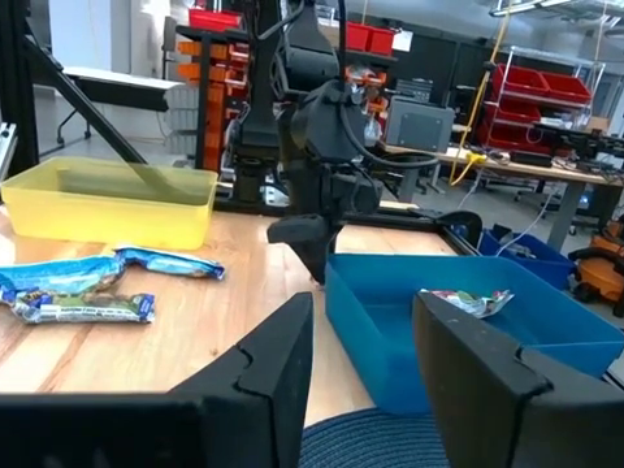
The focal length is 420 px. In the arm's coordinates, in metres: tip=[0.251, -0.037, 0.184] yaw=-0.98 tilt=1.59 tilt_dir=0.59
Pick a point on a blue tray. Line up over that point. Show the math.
Blue tray: pixel (375, 281)
Going straight down, the gripper lands: below the picture
Offset right in the picture ≈ 0.073 m
Offset up in the picture ≈ 0.364 m
Picture right, in the arm's axes = (cos(yaw), sin(yaw)) = (cos(-0.98), sin(-0.98)) = (0.557, -0.830)
Picture up, in the arm's axes = (-sin(yaw), cos(yaw)) = (0.830, 0.557)
Move = offset right × picture right + offset up × picture up = 0.073 × (0.557, -0.830) + 0.364 × (0.830, 0.557) = (0.343, 0.142) m
Target = tip + move = (0.251, -0.037) + (0.343, 0.142) = (0.594, 0.105) m
Length of the move = √(0.343² + 0.142²) = 0.371 m
Lined up already (within 0.02 m)? 0.371 ≥ 0.02, so no
